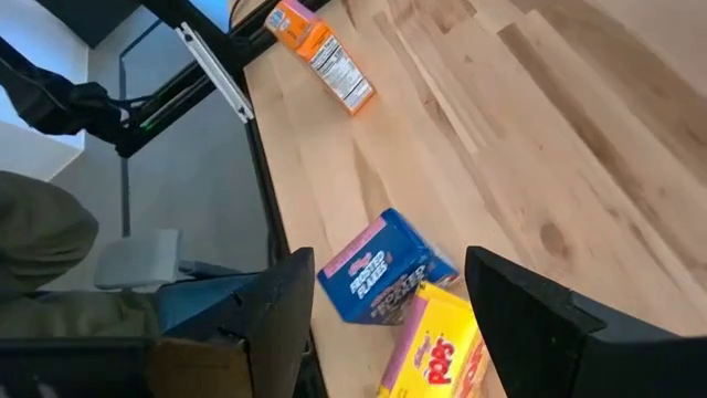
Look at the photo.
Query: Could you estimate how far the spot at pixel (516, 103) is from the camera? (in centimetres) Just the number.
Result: 35.2
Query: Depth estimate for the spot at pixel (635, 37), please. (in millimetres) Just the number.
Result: 320
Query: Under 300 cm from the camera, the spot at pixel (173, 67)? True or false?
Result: True.
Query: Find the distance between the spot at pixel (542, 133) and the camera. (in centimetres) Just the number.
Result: 33.2
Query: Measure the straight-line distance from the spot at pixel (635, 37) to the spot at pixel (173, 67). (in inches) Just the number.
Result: 102.3
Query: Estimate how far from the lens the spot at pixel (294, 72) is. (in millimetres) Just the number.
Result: 514
